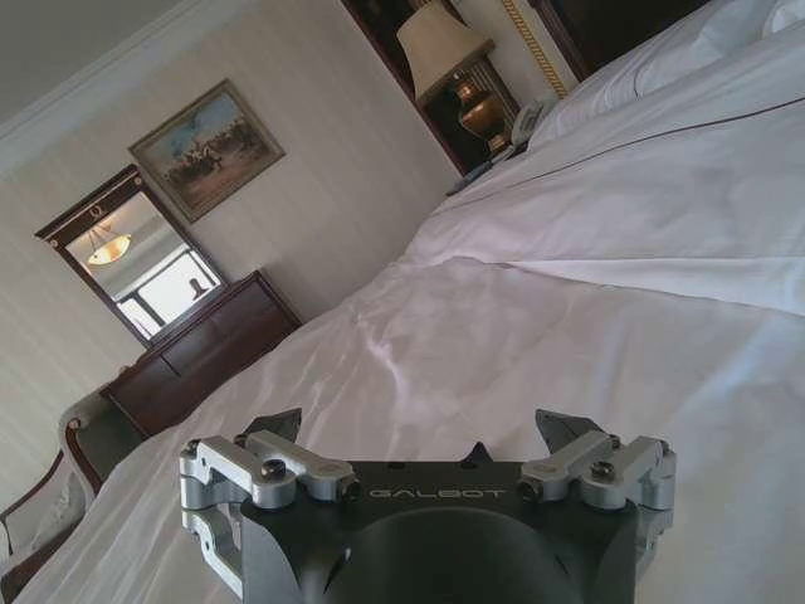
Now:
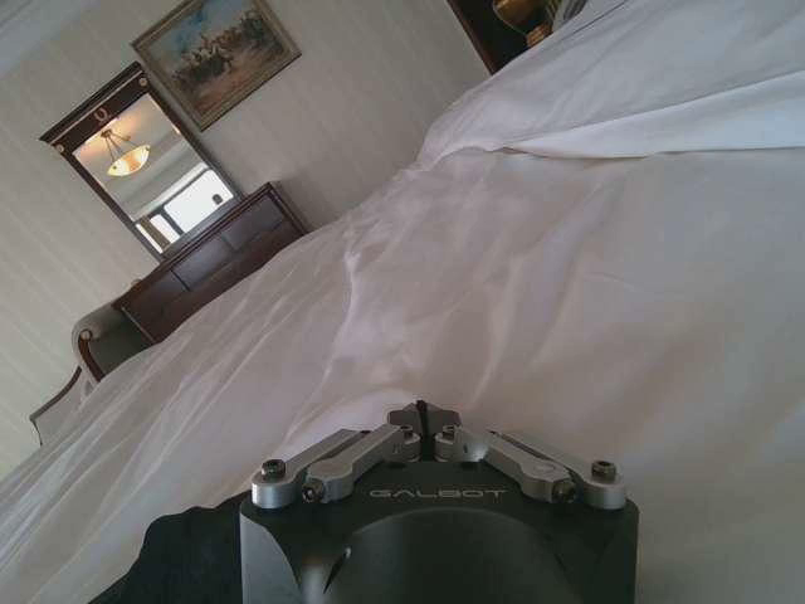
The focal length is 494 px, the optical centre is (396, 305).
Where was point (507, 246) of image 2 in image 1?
[519, 343]
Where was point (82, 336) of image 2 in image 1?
[70, 426]
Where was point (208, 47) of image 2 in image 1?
[199, 149]
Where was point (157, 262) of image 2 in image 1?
[144, 348]
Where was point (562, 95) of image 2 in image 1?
[540, 231]
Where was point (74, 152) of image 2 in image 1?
[67, 246]
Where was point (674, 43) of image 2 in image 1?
[612, 214]
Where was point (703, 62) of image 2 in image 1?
[629, 233]
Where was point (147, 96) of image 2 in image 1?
[141, 193]
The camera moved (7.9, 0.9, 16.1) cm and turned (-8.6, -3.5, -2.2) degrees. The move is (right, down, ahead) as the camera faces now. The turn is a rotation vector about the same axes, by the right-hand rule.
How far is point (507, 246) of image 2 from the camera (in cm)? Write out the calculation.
Same point in image 1: (519, 343)
Lens distortion: small
With the camera's turn undone = (519, 343) rotated by (8.6, 3.5, 2.2) degrees = (551, 274)
Disparity in x = 551 − 507 = 44 px
Pixels from centre = 551 − 396 = 155 px
Depth = (focal length × move right − pixels from centre × move ahead) / disparity = (494 × 7.9 − 155 × 16.1) / 44 = (3902.6 − 2495.5) / 44 = 1407.1 / 44 = 32.0 cm
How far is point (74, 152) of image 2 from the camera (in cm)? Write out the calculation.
Same point in image 1: (67, 246)
Lens distortion: small
With the camera's turn undone = (67, 246) rotated by (8.6, 3.5, 2.2) degrees = (103, 160)
Disparity in x = 103 − 74 = 29 px
Pixels from centre = 103 − 396 = -293 px
Depth = (focal length × move right − pixels from centre × move ahead) / disparity = (494 × 7.9 − (-293) × 16.1) / 29 = (3902.6 − (-4717.3)) / 29 = 8619.9 / 29 = 297.2 cm
